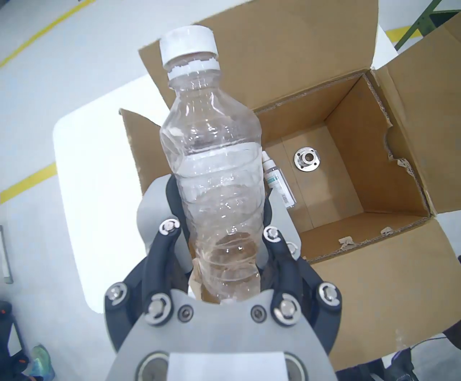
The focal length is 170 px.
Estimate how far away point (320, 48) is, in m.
0.215
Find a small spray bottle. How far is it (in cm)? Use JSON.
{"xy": [277, 180], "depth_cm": 38.2}
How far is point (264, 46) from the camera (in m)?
0.206
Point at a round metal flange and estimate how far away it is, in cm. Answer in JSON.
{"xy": [306, 160], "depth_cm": 39.1}
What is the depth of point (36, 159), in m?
1.264
